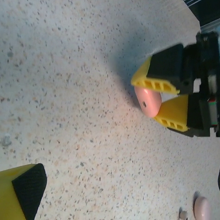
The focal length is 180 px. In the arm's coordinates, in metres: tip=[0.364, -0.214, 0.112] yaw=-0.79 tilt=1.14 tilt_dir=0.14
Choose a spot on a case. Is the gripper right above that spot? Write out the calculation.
Case: pixel (148, 100)
Where the gripper would land: (40, 173)
Offset right in the picture ≈ 0.104 m
Offset up in the picture ≈ 0.087 m
Picture right, in the arm's axes = (cos(yaw), sin(yaw)) = (cos(-0.79), sin(-0.79)) = (0.704, -0.710)
Picture up, in the arm's axes = (-sin(yaw), cos(yaw)) = (0.710, 0.704)
Move = offset right * picture right + offset up * picture up = 0.104 * (0.704, -0.710) + 0.087 * (0.710, 0.704) = (0.135, -0.013) m
New position = tip + move = (0.364, -0.214) + (0.135, -0.013) = (0.499, -0.227) m
Length of the move = sqrt(0.135^2 + (-0.013)^2) = 0.136 m
Lined up (within 0.02 m)? 0.136 >= 0.02, so no
